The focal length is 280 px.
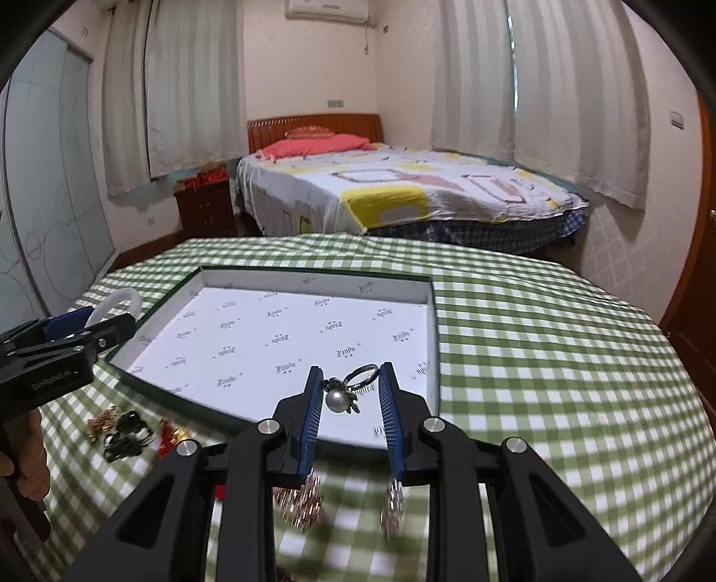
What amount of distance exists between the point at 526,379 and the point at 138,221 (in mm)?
2829

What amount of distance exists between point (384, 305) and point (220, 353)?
19.3 centimetres

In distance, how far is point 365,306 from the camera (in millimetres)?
323

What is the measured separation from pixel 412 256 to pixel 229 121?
2280mm

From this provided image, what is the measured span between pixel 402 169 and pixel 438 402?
36.79 inches

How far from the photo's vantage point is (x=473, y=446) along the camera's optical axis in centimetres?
6.5

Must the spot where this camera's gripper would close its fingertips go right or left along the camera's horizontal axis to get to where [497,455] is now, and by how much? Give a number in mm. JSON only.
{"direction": "right", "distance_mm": 42}

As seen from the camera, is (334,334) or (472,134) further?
(472,134)

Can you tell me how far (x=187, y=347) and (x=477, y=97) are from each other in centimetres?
205.0

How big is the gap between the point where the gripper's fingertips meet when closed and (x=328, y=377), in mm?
114

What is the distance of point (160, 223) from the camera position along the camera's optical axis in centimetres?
202.1

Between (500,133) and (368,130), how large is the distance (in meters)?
1.58

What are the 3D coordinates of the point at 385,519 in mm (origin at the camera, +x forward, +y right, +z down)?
(134, 23, 134)

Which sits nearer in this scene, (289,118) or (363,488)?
(363,488)

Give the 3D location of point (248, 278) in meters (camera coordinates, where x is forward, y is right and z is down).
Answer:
(0.361, -0.140, -0.040)

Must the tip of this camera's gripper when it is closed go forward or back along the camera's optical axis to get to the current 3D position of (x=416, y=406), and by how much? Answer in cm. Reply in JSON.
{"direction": "back", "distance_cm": 4.0}

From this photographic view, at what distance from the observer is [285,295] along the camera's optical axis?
349 millimetres

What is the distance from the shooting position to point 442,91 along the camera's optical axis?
1.52 m

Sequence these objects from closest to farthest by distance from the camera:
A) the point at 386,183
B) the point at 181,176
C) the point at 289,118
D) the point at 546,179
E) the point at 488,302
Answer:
the point at 488,302 < the point at 386,183 < the point at 546,179 < the point at 181,176 < the point at 289,118

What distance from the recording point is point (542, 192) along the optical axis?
3.110 feet

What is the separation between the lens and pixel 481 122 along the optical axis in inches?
53.82

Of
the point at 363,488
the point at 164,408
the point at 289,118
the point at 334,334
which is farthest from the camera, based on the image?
the point at 289,118

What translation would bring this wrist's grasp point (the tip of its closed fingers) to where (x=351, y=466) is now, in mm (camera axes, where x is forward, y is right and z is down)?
(41, 1, 76)

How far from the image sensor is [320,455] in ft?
0.57

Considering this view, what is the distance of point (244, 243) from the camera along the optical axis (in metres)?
0.51

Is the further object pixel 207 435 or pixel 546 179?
pixel 546 179

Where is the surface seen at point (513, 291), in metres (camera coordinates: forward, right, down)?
(0.333, 0.230, -0.021)
